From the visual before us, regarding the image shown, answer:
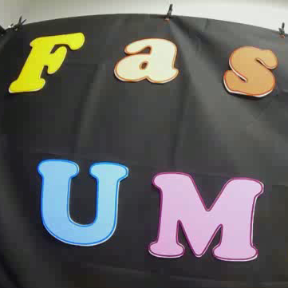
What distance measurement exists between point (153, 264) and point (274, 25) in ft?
3.769

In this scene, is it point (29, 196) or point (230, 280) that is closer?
point (230, 280)

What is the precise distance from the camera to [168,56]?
898 millimetres

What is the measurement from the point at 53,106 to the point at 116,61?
0.977ft

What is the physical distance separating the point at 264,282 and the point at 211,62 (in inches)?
34.52

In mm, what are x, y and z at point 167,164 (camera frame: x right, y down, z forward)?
(71, 72, 783)

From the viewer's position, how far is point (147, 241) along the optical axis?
72.8 centimetres

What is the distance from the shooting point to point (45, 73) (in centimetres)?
98.2

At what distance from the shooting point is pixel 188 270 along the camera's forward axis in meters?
0.679

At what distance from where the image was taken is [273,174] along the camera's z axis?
71.4cm

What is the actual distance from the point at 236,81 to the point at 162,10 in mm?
548

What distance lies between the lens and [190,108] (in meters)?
0.818

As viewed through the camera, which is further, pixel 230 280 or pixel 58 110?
pixel 58 110

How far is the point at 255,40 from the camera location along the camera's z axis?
864 millimetres

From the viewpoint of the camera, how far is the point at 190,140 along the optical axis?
0.790 m

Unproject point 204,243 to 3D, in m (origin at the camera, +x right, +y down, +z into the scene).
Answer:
(0.166, 0.336, 0.691)

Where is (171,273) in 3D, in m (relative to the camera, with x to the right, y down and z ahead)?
(0.055, 0.445, 0.687)

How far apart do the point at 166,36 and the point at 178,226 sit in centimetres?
79.6

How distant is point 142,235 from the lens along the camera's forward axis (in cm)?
73.6

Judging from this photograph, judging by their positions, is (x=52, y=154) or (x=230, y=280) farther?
(x=52, y=154)

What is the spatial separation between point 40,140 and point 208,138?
60.3 cm
